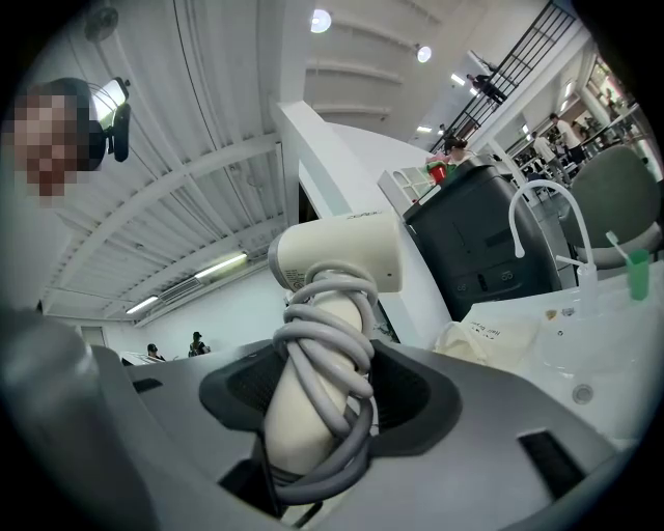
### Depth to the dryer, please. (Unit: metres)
0.105

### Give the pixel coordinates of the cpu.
no cpu in this image

